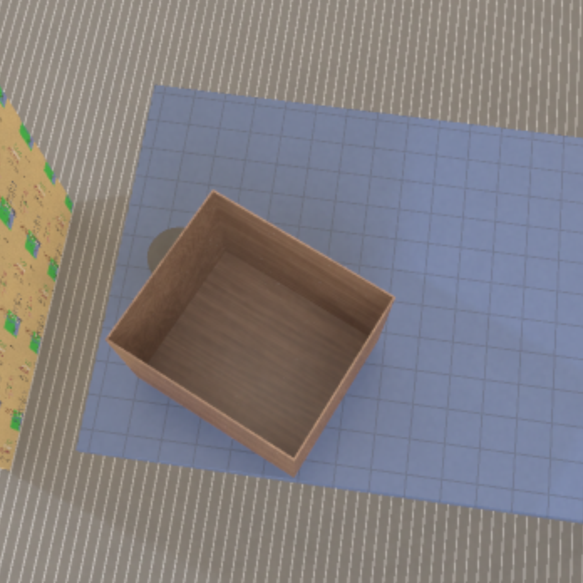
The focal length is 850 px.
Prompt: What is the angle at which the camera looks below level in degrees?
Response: 73

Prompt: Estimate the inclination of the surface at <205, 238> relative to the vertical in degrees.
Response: 0

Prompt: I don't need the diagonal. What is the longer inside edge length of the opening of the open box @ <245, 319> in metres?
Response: 0.26

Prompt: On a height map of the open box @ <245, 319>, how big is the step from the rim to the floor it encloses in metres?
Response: 0.21

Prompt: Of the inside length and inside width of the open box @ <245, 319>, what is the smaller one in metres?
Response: 0.22

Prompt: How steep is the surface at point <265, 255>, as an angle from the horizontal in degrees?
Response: 90

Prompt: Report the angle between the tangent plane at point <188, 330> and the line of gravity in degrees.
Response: 90

